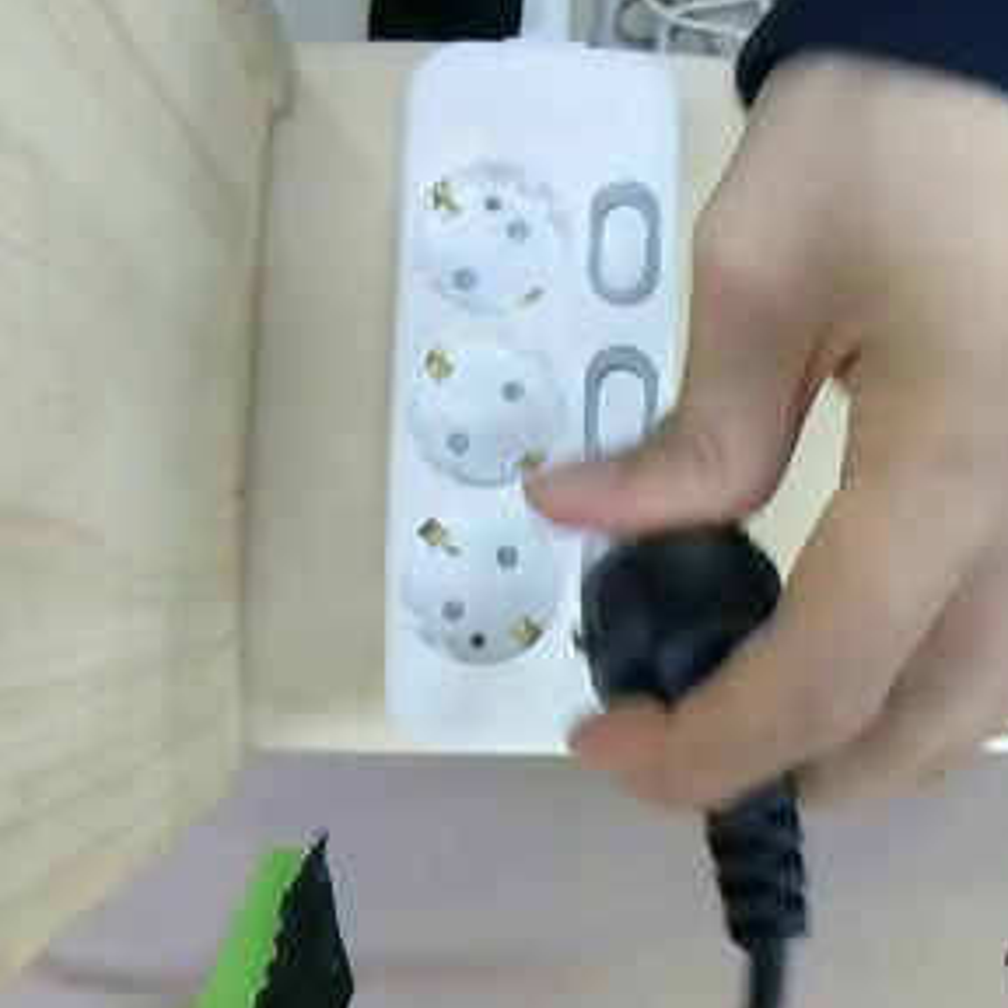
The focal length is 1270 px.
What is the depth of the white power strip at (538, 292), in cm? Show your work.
Physical span ~ 17.8 cm
Endpoints: (519, 749), (549, 43)
Span in the image = sqrt((549 - 519)**2 + (749 - 43)**2) = 707 px
Depth = focal length * physical span / span in the image = 1270 * 17.8 / 707 = 32.0 cm
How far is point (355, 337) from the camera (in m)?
0.341
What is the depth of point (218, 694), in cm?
29.9
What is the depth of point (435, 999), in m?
0.380
